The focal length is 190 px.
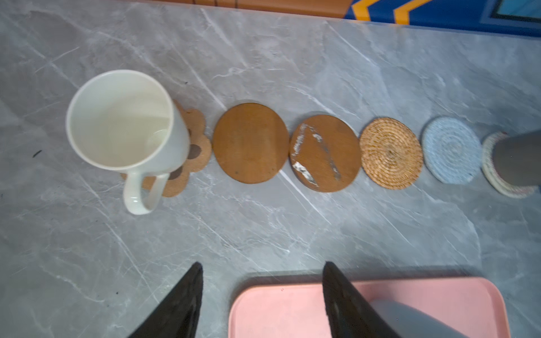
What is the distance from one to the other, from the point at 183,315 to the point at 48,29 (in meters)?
0.422

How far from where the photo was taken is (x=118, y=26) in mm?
288

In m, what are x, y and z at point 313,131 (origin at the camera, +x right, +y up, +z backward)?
(0.074, 0.048, -0.280)

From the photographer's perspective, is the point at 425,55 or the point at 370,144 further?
the point at 425,55

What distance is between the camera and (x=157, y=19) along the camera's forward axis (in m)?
0.297

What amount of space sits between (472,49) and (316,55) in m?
0.311

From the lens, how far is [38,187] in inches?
9.41

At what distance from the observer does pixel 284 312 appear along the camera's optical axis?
0.241 m

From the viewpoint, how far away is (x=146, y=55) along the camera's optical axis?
0.285 m

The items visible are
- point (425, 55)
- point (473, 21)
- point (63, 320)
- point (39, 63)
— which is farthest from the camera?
point (473, 21)

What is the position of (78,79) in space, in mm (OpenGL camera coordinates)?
(-261, 114, -268)

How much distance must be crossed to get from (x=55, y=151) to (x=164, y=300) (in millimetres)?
302

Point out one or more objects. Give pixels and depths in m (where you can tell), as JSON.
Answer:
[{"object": "grey mug", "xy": [515, 158]}, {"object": "whitish coaster", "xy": [489, 166], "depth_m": 0.308}, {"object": "white mug", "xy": [123, 125]}]

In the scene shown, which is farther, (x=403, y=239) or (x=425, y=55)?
(x=425, y=55)

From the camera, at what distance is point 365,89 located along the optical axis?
317 mm

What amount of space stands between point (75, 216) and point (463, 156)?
0.569 meters

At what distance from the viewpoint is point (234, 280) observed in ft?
0.802

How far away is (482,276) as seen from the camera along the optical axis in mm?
282
